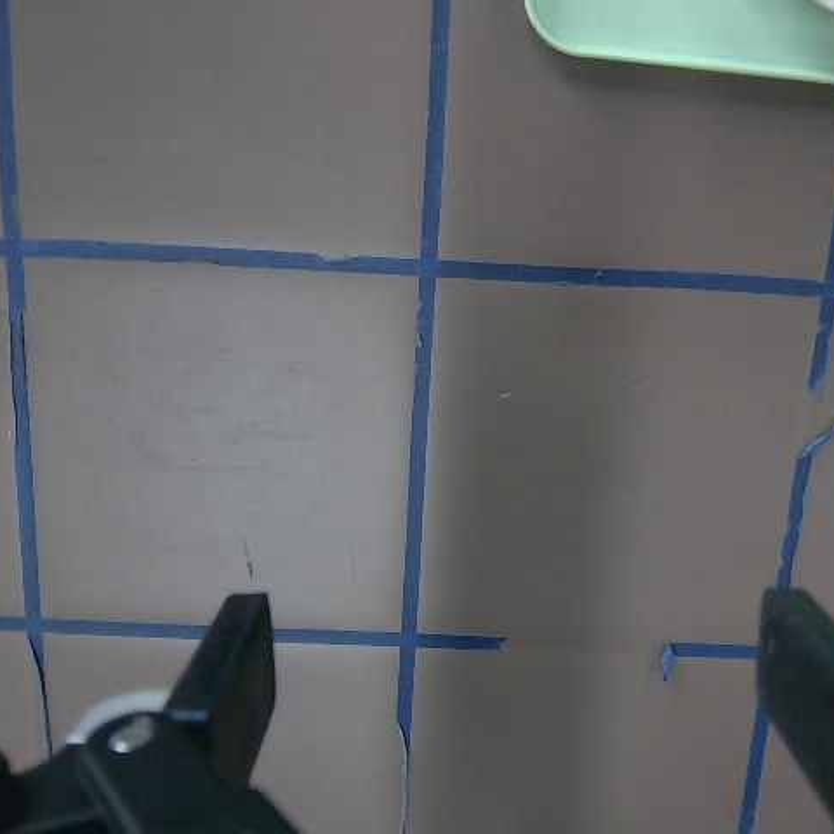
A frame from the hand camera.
<question>Is the light-green tray near x=779, y=39 leftward or rightward of the gripper? Reply in plain English.</question>
<answer>It's right for the light-green tray near x=779, y=39.</answer>
<question>Distance from the jaw tips to the light-green tray near x=779, y=39 along the approach axis? Reply in plain English.</question>
<answer>Approximately 33.7 centimetres.</answer>
<question>Looking through the wrist camera, do I go up or down to face the light-green tray near x=779, y=39 head-on? Reply in plain English.</question>
<answer>I'd say up.</answer>
